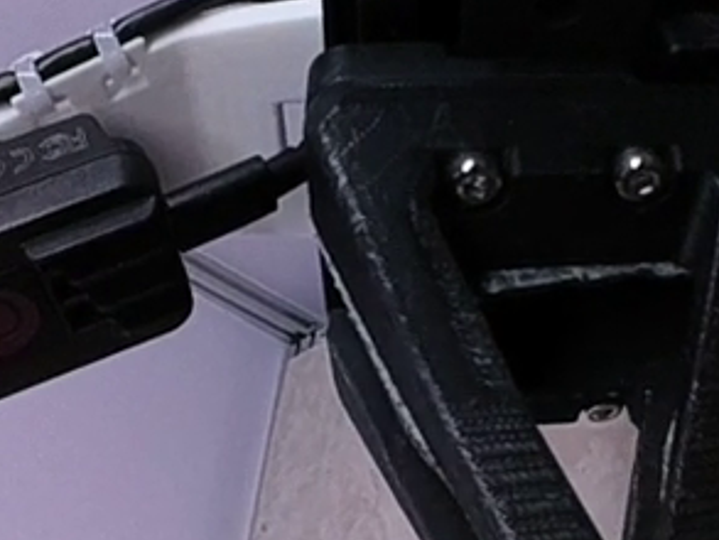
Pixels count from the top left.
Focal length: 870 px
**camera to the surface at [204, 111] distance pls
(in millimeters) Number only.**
141

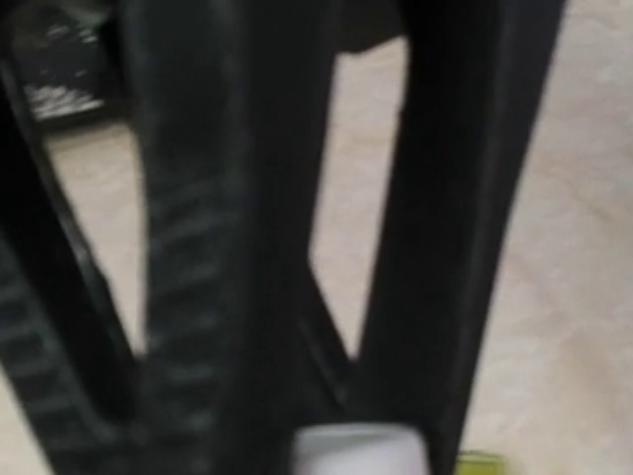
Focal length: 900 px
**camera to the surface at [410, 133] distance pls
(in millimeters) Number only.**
97

